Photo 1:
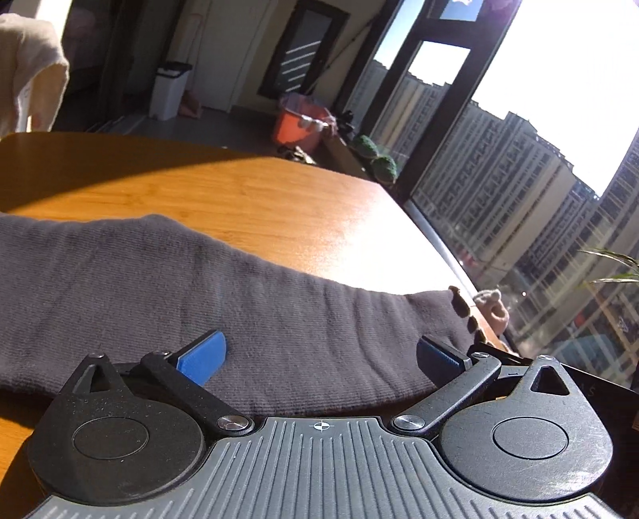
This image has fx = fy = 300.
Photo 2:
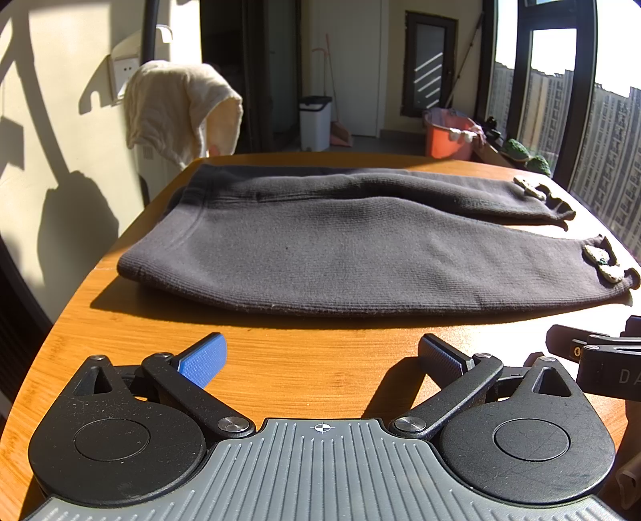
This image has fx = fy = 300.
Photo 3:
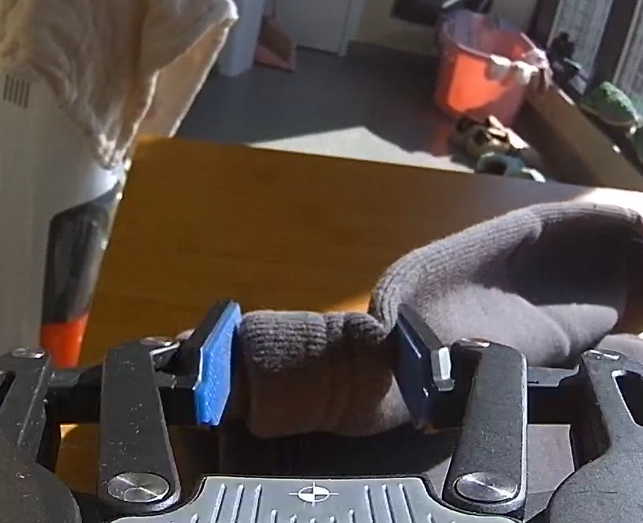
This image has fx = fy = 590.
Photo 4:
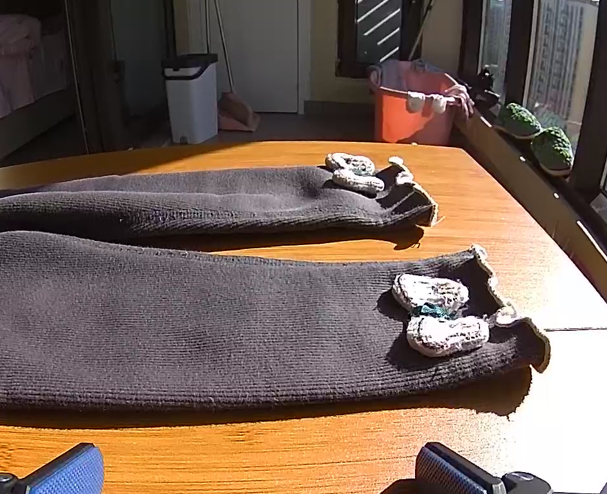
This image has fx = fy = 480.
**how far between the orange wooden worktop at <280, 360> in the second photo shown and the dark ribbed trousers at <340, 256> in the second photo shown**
approximately 8.8 cm

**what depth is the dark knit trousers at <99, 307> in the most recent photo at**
approximately 20.8 cm

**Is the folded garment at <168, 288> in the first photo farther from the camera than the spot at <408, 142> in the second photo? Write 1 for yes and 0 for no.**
0

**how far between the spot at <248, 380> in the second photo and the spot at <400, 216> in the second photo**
approximately 17.3 cm

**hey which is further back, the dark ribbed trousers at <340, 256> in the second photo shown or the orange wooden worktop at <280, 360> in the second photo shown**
the dark ribbed trousers

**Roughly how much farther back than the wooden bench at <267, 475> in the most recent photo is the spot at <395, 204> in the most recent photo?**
approximately 15.8 cm

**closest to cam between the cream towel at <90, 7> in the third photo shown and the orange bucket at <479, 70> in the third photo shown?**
the cream towel

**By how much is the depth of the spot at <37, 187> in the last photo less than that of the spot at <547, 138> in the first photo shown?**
46.6 cm

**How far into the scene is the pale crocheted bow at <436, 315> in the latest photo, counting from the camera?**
approximately 20.3 cm

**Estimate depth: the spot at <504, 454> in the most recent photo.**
approximately 15.4 cm

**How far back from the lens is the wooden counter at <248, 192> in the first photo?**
approximately 29.8 cm

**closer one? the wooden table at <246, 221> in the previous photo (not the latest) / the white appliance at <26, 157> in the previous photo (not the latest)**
the wooden table

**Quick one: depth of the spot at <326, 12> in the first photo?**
approximately 173.3 cm

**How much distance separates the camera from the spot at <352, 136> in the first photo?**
approximately 193.2 cm

